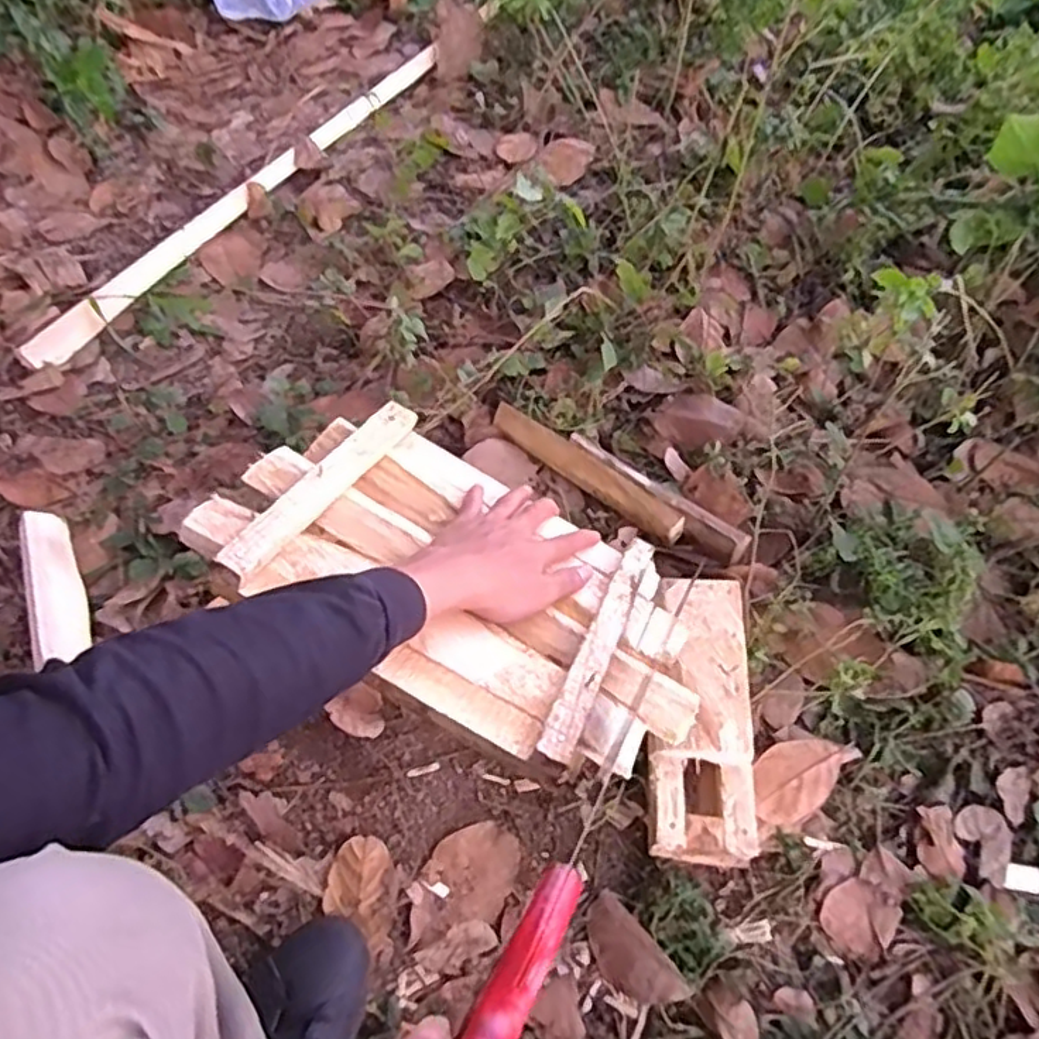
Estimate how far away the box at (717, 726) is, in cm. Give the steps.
Opposite edges: (694, 581), (705, 865)
Real size ~ 27.8 cm
Apparent size = sqrt((705 - 694)**2 + (865 - 581)**2) = 284 px
Focal length ~ 790 px
Depth = focal length * real size / apparent size = 790 * 27.8 / 284 = 77.3 cm
